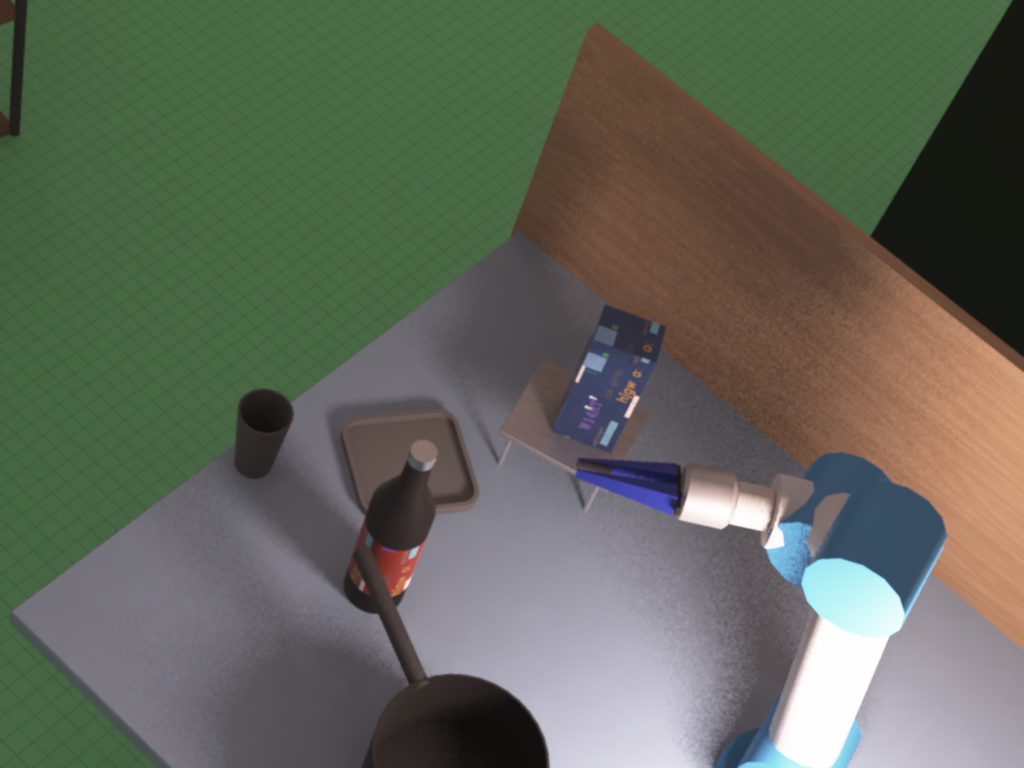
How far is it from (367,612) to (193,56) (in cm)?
185.1

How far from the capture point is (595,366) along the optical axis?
233.7cm

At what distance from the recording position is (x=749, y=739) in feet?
7.602

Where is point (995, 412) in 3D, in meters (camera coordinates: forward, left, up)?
(2.347, -0.588, -0.035)

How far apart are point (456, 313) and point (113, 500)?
0.883m

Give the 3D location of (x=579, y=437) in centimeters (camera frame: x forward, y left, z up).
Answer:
(244.9, -8.6, -6.8)

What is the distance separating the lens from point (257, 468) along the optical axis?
2381 mm

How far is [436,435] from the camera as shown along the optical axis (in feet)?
8.224

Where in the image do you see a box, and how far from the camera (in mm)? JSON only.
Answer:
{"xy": [609, 378], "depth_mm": 2347}

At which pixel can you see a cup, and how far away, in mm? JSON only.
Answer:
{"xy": [260, 431], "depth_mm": 2404}

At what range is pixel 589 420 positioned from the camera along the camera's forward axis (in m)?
2.418

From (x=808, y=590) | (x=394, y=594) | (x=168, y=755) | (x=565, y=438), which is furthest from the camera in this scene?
(x=565, y=438)

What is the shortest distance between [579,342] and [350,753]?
27.97 inches

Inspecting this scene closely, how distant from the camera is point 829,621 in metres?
1.959

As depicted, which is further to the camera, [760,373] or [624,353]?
[760,373]

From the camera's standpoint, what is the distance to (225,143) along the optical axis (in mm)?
3748

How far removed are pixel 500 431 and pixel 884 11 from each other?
2.404m

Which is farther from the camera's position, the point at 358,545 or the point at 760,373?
the point at 760,373

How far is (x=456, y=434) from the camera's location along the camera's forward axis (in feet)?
8.223
